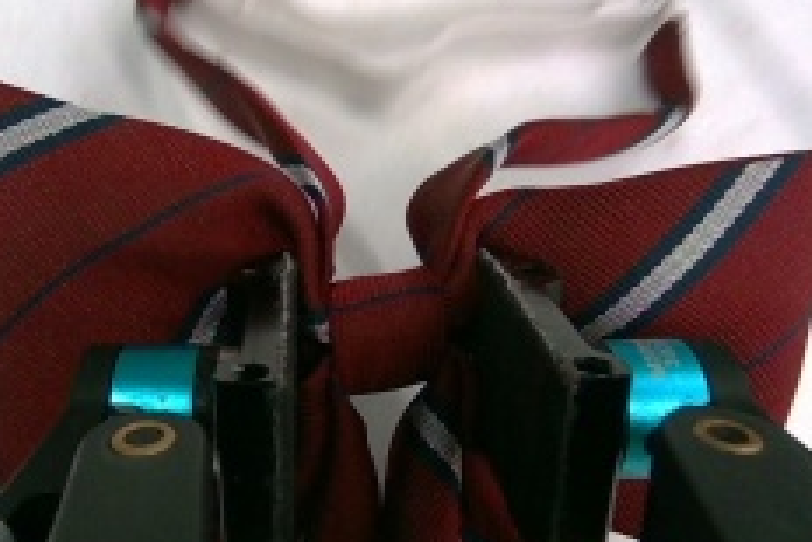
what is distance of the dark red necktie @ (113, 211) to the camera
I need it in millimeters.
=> 97
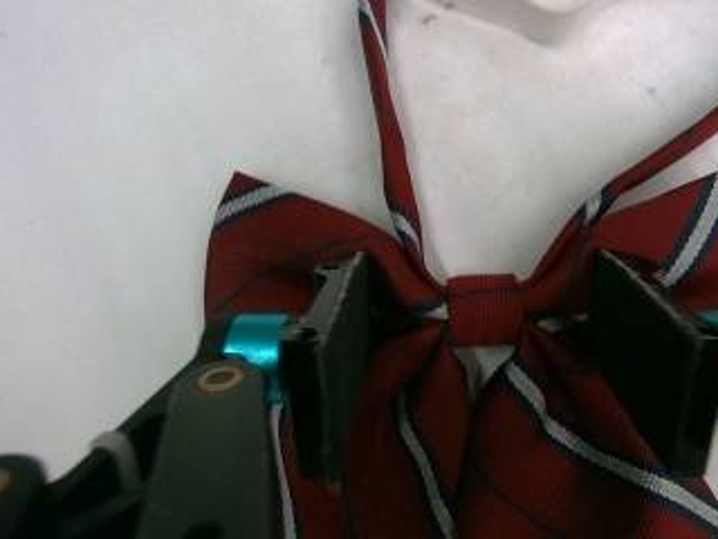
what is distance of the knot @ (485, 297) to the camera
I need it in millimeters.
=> 92
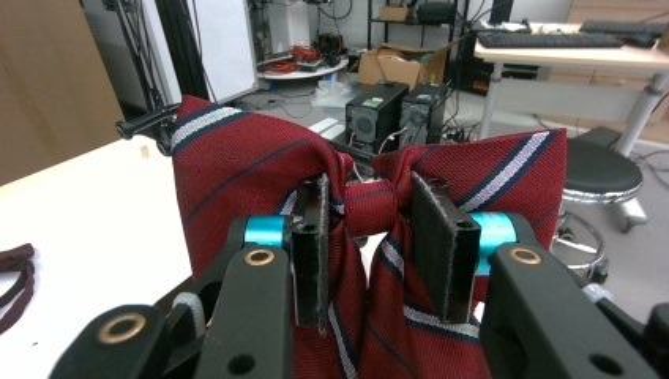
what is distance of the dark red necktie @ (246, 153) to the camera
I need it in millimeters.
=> 99
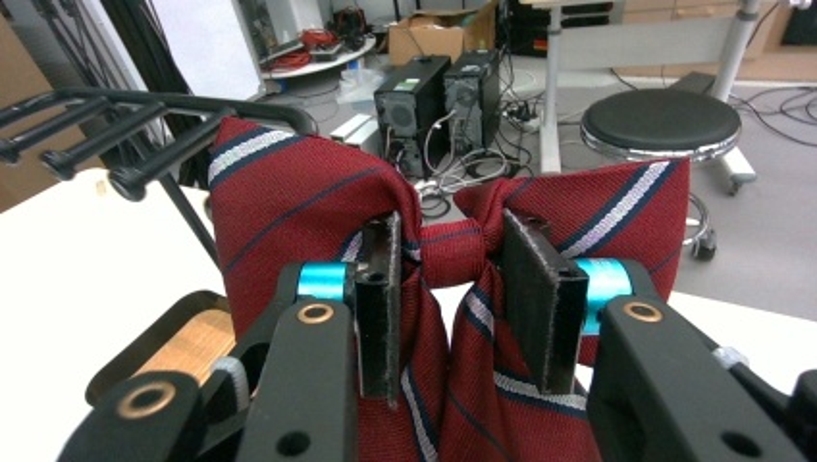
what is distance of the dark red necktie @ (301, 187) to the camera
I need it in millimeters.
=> 97
